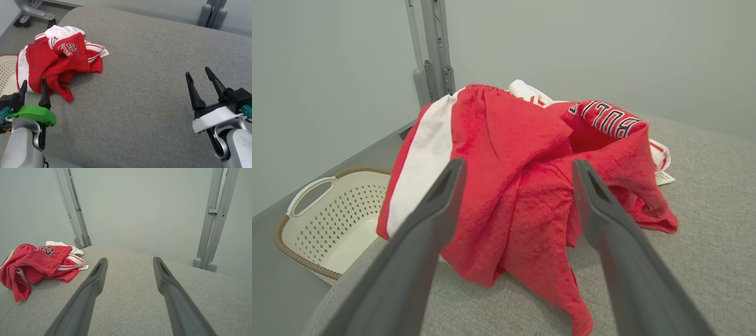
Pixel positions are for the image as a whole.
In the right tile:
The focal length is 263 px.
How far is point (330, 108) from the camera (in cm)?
65.0
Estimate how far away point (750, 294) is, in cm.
19.0
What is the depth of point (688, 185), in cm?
28.0
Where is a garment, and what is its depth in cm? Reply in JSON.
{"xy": [516, 183], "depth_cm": 15.7}
